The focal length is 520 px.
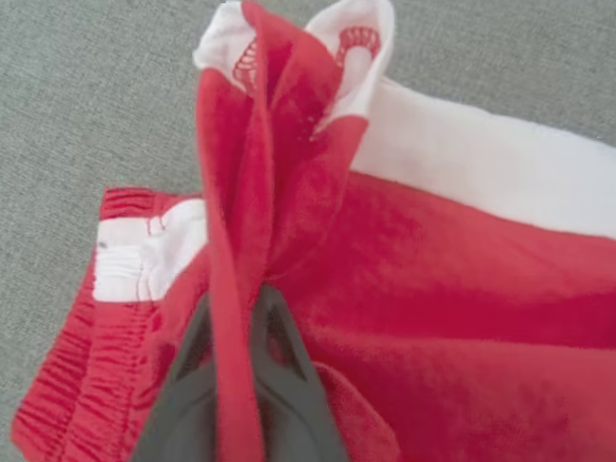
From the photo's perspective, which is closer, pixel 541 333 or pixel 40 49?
pixel 541 333

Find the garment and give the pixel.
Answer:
(513, 332)

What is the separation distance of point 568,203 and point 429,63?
2.44 inches

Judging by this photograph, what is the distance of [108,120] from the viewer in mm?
185

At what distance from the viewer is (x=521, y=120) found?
0.566 feet

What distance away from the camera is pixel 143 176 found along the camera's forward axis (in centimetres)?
17.9

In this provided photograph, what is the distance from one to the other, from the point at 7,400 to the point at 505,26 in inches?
8.34

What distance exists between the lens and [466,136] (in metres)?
0.168

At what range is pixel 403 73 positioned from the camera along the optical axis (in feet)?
0.591

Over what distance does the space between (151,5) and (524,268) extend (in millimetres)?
157

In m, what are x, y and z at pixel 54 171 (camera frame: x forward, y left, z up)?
(0.183, 0.092, 0.022)

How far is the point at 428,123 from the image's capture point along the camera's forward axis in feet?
0.544

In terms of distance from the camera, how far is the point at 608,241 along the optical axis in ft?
0.525

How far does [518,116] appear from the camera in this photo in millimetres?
173

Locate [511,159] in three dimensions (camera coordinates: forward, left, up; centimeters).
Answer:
(16.8, -6.2, 2.1)

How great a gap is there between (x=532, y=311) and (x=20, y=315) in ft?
0.549
